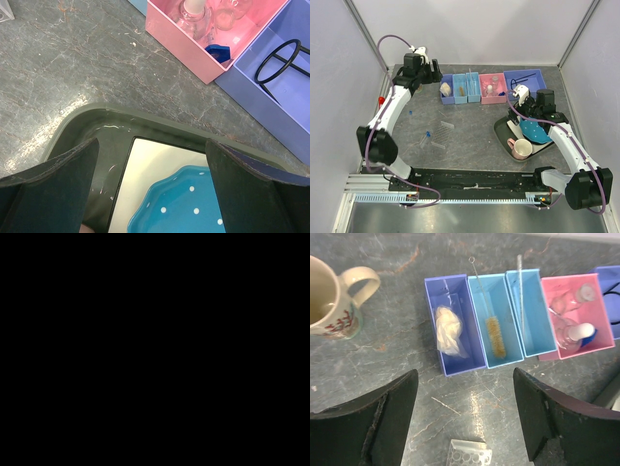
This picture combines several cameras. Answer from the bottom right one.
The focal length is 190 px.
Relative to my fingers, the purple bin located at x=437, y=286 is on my left.
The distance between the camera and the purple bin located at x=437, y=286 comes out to 35 centimetres.
